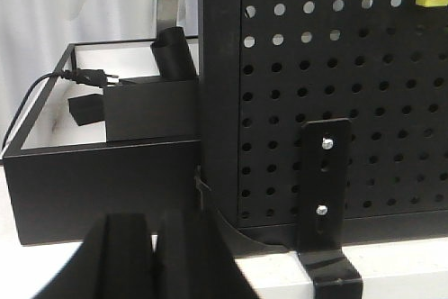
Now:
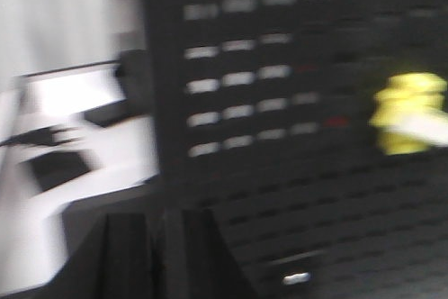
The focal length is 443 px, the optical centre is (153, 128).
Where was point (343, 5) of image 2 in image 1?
out of view
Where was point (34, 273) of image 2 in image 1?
hidden
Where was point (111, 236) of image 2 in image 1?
on the gripper
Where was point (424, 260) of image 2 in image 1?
out of view
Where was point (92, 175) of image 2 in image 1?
hidden
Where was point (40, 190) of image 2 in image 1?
[84, 120]
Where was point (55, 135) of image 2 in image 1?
[101, 87]
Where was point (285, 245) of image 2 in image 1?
[320, 108]
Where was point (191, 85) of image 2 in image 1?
out of view
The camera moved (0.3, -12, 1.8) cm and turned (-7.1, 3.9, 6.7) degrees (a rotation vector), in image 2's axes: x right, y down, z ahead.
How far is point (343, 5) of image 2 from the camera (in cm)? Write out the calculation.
In image 1: out of view, so can't triangulate
Depth ≈ 18.8 cm
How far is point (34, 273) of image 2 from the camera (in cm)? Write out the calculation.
In image 1: hidden, so can't triangulate
Depth ≈ 36.3 cm
